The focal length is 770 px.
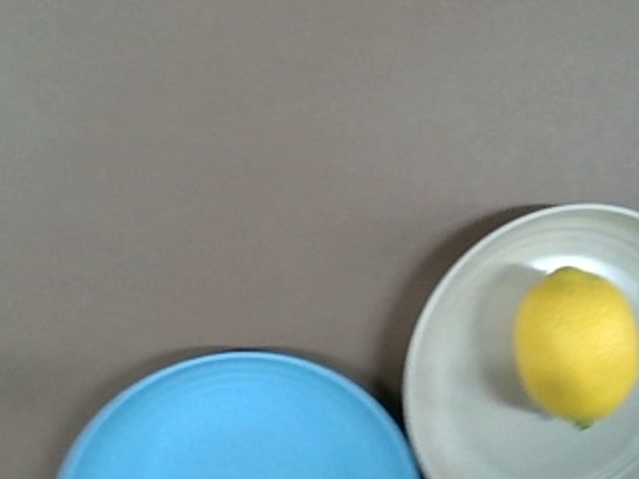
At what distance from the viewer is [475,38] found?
424mm

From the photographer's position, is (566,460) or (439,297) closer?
(439,297)

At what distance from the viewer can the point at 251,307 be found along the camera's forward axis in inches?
16.49

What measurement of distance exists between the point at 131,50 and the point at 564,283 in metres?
0.25

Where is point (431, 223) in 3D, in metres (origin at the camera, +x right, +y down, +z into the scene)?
(0.063, -0.008, 0.429)

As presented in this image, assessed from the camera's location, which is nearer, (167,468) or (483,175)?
(167,468)

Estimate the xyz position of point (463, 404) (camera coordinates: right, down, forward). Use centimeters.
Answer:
(8.0, 9.2, 42.0)

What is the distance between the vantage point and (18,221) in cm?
40.1

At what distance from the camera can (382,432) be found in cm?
40.5

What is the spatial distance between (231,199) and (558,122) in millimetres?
187

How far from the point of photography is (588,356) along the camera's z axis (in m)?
0.38

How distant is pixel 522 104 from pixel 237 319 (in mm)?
197

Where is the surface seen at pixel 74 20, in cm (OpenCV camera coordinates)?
(-12.2, -10.8, 39.8)

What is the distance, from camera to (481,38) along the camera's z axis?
1.392 ft

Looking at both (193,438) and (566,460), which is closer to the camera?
(193,438)

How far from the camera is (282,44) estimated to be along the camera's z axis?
1.351 feet

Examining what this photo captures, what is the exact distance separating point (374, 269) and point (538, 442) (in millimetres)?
138

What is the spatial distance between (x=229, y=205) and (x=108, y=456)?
0.14m

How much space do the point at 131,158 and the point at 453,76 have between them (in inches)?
6.97

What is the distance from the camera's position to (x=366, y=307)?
0.43 m

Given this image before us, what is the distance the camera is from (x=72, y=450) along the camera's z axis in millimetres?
391
